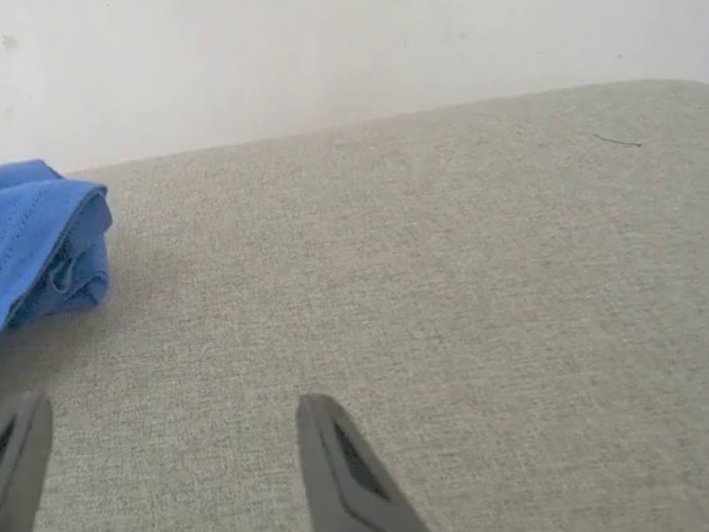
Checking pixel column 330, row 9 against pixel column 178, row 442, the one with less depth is pixel column 178, row 442.
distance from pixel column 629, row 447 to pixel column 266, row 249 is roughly 6.1 in
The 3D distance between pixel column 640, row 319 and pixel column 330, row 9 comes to 12.7 in.
